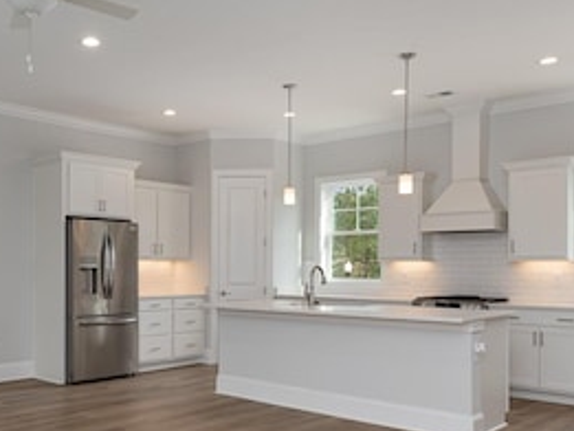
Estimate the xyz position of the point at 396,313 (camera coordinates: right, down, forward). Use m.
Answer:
(0.82, 0.78, 5.40)

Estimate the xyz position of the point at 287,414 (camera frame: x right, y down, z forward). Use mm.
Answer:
(-18, 1706, 5614)

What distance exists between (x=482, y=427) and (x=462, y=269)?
2740mm

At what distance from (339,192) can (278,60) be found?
10.9ft

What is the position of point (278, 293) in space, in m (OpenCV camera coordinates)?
(-0.15, 1.02, 8.63)

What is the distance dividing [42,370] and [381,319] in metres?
3.84

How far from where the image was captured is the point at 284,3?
4.64m

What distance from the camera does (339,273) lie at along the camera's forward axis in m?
8.81

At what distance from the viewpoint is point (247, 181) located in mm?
8655

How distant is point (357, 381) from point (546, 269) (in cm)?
270

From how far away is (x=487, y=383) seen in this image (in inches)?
209

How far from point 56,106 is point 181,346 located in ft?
10.9

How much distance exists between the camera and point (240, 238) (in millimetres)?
8539

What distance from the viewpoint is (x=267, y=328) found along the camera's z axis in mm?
6196

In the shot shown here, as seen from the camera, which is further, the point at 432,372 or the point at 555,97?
the point at 555,97

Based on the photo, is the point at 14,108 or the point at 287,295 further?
the point at 287,295

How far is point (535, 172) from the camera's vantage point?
7.09 m

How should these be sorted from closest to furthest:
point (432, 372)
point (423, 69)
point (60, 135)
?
point (432, 372) → point (423, 69) → point (60, 135)

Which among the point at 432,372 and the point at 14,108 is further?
the point at 14,108

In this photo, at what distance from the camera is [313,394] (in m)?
5.79

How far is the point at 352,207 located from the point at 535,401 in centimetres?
321

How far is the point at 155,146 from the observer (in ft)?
28.9

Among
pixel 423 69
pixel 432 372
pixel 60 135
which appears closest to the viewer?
pixel 432 372
